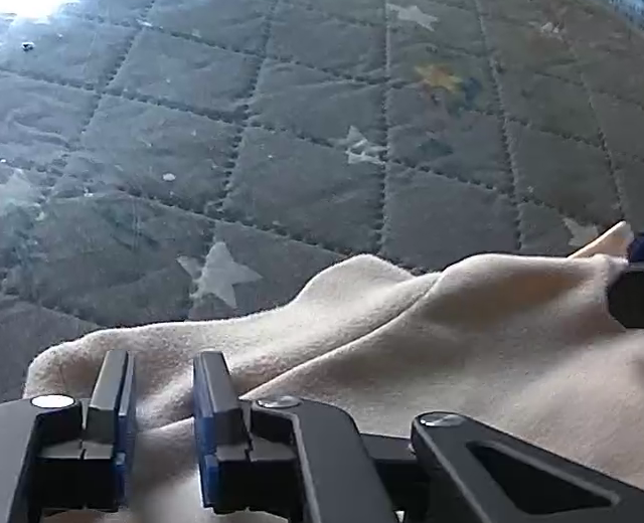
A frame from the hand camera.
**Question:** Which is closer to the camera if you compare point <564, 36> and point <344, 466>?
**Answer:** point <344, 466>

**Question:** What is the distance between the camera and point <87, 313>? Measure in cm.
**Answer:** roughly 19.9cm

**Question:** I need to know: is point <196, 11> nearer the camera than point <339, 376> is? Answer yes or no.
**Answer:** no

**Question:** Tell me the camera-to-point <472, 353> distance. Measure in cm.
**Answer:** roughly 19.4cm

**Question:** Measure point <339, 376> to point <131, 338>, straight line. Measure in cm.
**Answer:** roughly 5.1cm

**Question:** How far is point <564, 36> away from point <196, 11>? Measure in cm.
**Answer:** roughly 21.4cm

